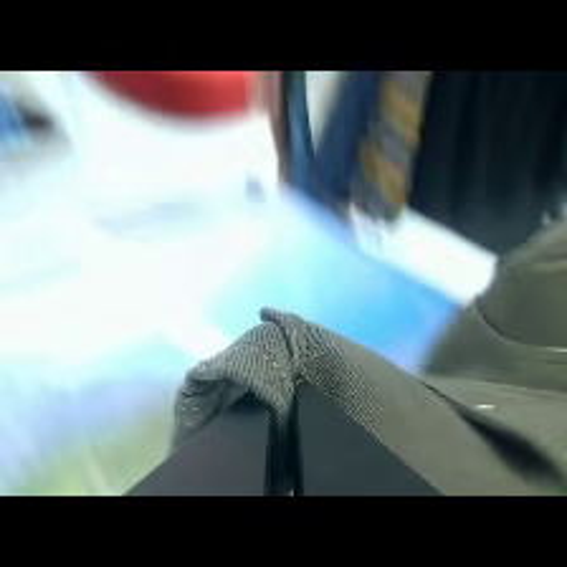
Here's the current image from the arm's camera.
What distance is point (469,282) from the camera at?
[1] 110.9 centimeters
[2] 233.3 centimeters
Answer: 1
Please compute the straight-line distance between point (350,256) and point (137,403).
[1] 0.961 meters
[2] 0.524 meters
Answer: 2
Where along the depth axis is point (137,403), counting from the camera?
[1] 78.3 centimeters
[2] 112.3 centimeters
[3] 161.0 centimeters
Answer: 1
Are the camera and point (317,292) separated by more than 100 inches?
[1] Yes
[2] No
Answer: 2
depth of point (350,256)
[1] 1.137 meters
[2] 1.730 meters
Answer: 1
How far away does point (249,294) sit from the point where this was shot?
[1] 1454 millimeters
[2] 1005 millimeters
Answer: 2
